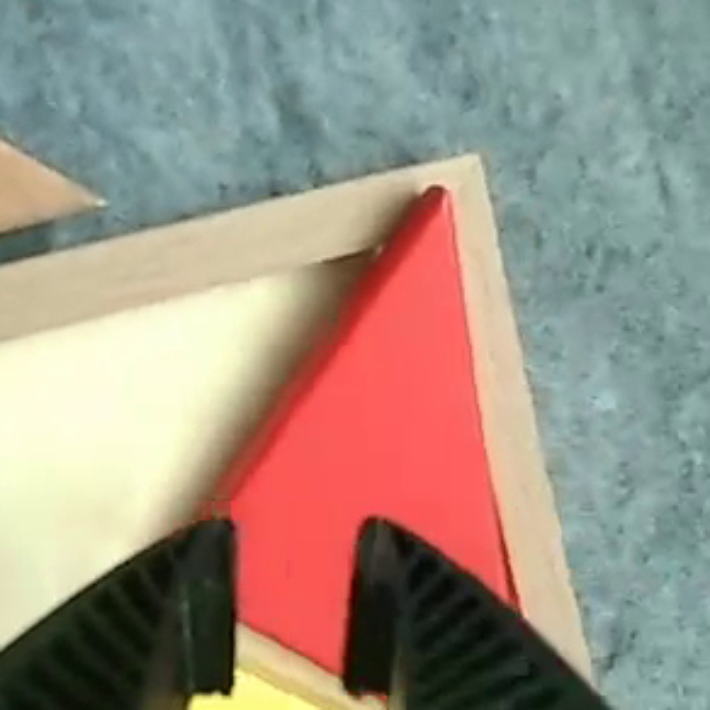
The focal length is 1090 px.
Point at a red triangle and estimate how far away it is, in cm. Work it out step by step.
Pixel: (380, 421)
Endpoints: (250, 453), (481, 415)
Apparent span = √((481 − 250)² + (453 − 415)²) = 234 px
Real span ≈ 3.5 cm
Distance from the camera = focal length × real span ÷ apparent span = 1090 × 3.5 ÷ 234 = 16.3 cm
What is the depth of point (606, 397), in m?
0.183
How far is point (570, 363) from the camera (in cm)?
18.1
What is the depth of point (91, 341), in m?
0.157
